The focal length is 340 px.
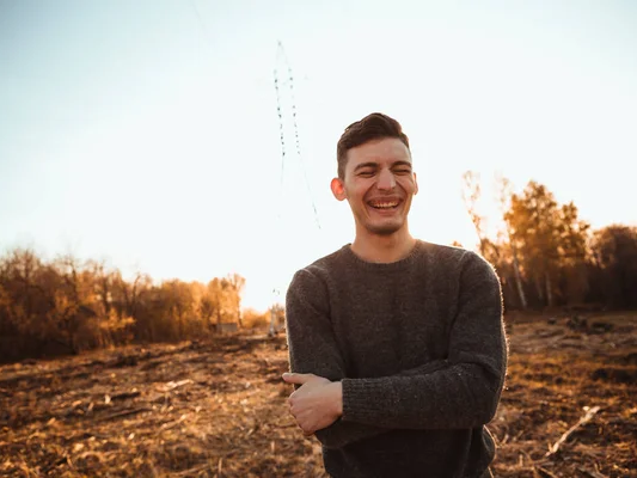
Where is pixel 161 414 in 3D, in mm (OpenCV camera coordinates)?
(-3708, 4142, 8014)

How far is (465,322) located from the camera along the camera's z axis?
1872 mm

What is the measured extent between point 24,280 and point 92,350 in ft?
35.7

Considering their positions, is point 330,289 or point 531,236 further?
point 531,236

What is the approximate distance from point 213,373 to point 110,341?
1341 inches

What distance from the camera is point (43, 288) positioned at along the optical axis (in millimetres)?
36781

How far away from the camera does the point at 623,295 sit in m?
23.6

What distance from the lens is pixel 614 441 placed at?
4.74 meters

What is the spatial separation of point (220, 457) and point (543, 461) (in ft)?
15.1

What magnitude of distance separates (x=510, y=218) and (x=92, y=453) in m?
31.9

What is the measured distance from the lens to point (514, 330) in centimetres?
1892

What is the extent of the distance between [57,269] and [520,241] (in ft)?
158

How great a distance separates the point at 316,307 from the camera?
203 centimetres

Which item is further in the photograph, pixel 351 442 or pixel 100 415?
pixel 100 415

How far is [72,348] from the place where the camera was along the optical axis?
3489 cm

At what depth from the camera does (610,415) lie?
5.58 m

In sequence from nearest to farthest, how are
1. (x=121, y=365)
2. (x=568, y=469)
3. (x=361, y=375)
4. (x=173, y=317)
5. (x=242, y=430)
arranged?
(x=361, y=375)
(x=568, y=469)
(x=242, y=430)
(x=121, y=365)
(x=173, y=317)

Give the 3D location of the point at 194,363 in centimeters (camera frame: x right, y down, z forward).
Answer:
(-570, 572, 1557)

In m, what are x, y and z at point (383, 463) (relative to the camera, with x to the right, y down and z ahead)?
(0.33, 1.15, 1.77)

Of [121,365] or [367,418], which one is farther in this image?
[121,365]

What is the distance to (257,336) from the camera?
29568mm

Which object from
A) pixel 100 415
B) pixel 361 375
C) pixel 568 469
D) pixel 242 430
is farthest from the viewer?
pixel 100 415

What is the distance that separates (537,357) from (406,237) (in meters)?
11.9
